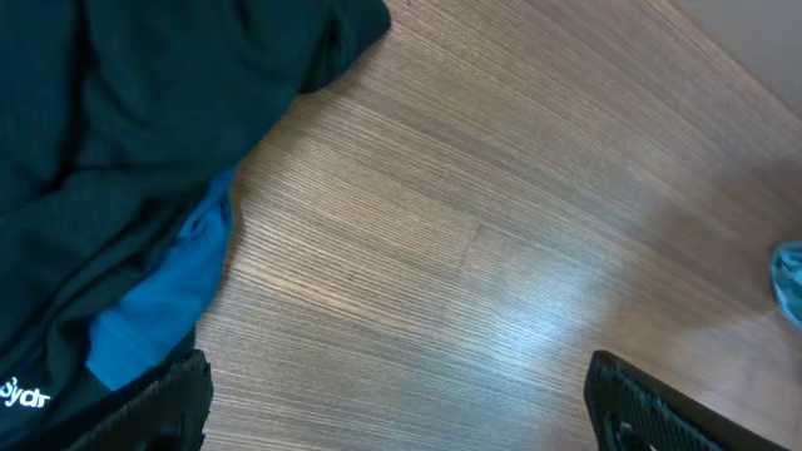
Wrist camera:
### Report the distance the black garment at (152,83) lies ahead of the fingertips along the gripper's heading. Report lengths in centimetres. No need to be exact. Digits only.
12

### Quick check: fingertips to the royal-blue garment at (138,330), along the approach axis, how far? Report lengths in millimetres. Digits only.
90

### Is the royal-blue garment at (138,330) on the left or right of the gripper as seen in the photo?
left

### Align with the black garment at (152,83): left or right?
left

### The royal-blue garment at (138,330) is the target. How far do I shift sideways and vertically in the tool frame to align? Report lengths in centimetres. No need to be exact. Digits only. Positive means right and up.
-13, -7

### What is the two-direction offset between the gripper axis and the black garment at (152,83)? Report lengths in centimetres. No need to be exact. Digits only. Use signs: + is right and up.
-11, 5

